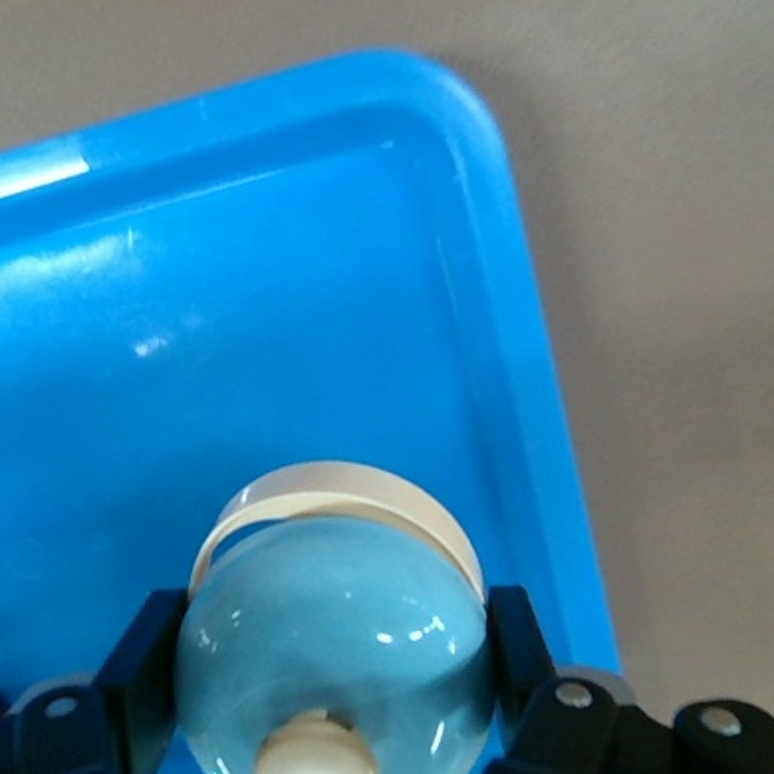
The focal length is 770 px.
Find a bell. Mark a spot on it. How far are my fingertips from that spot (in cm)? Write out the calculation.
Where the fingertips would meet: pixel (336, 620), depth ≈ 16.4 cm
Bell: pixel (336, 638), depth ≈ 12.0 cm
Ahead = object depth - fingertip depth = 12.0 - 16.4 = -4.4 cm
Right of the fingertips ≈ 0.3 cm
Down from the fingertips ≈ -1.3 cm
Straight-line distance = √(ahead² + right² + down²) = √((-4.4)² + 0.3² + (-1.3)²) = 4.6 cm
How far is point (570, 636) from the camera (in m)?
0.239
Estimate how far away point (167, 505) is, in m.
0.266
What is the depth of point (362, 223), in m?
0.239
